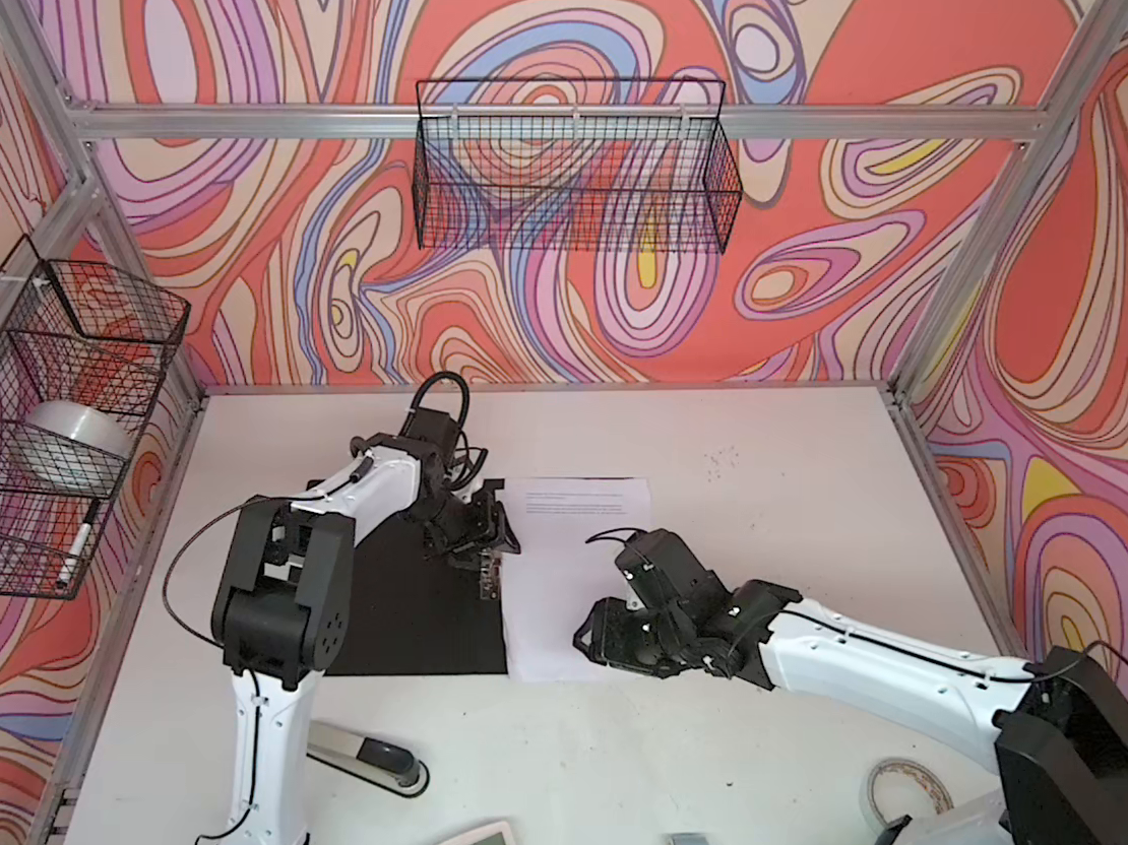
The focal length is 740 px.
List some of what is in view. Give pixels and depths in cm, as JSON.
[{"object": "silver tape roll in basket", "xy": [80, 424], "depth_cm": 75.8}, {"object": "black grey stapler", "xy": [389, 766], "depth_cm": 79.7}]
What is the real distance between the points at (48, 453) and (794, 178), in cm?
95.8
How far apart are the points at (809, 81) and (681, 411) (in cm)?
49.8
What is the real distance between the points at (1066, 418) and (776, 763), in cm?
54.3
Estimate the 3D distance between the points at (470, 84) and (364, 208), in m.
0.224
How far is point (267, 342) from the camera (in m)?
1.202
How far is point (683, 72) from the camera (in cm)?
91.6
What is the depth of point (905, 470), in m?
1.135
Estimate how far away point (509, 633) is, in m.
0.941
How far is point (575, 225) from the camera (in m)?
1.070
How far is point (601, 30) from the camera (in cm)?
88.2
